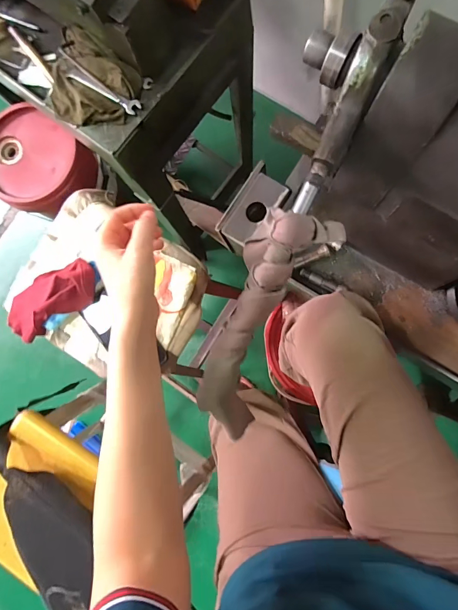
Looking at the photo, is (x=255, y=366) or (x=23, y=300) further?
(x=255, y=366)

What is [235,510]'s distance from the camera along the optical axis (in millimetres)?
465

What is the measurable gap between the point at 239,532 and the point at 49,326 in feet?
1.42

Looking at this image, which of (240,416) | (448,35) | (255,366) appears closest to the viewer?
(448,35)

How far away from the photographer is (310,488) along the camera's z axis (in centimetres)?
47.1

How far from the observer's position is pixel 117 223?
1.072 feet

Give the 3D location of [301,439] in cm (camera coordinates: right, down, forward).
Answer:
(11.8, 21.9, 55.8)

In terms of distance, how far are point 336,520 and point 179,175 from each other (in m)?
1.12

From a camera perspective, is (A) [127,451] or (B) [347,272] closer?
(A) [127,451]

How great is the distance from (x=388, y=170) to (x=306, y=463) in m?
0.41

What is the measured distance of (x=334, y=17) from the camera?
1.547 ft

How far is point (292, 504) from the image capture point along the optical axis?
0.45m

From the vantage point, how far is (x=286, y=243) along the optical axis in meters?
0.32

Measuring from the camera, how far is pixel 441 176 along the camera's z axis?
33.1 centimetres

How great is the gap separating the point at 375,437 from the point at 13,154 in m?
1.19

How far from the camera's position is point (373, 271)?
0.54 m

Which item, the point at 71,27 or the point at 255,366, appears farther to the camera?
the point at 255,366

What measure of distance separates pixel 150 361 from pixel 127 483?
9.9 cm

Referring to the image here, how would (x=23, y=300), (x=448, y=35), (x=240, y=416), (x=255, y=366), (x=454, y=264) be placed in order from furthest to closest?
(x=255, y=366) > (x=23, y=300) > (x=454, y=264) > (x=240, y=416) > (x=448, y=35)

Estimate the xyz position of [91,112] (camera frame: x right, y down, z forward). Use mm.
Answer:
(-224, -315, 560)

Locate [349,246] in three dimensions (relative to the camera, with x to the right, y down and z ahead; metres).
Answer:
(0.191, -0.094, 0.545)

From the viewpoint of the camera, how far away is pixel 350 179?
0.40 metres

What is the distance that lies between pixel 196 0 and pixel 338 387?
2.124ft
